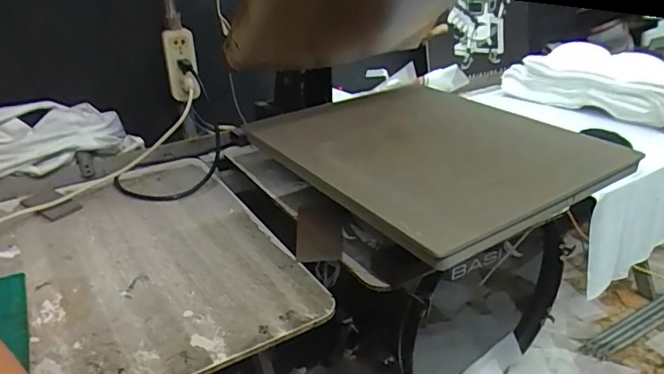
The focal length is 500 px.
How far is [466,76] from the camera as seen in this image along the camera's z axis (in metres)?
1.318

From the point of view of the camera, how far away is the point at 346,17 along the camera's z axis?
640 mm

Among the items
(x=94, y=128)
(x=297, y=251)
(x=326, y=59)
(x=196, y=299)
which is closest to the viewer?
(x=196, y=299)

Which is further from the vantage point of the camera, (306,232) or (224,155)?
(224,155)

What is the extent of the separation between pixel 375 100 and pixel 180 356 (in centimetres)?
51.3

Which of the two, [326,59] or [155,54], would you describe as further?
[155,54]

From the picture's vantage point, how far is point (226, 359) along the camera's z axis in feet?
1.757

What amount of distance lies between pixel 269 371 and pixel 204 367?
57.2 cm

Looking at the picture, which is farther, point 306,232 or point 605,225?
point 605,225

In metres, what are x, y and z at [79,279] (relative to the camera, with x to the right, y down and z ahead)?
(-0.334, 0.122, 0.659)

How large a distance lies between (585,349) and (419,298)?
2.491 feet

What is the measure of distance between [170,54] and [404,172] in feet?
2.027

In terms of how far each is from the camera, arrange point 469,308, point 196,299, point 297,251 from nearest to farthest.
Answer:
point 196,299 < point 297,251 < point 469,308

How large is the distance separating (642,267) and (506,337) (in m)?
0.603

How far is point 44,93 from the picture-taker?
952mm

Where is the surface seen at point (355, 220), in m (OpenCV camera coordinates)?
(0.034, 0.049, 0.729)

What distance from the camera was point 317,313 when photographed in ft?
1.952

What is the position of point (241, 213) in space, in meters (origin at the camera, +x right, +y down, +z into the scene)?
(-0.146, 0.043, 0.800)

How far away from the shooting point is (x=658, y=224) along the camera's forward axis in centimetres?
96.9

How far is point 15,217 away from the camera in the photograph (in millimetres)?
806

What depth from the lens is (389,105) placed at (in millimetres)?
813

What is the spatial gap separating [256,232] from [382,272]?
0.697 feet

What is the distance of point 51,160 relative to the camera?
93.4 centimetres
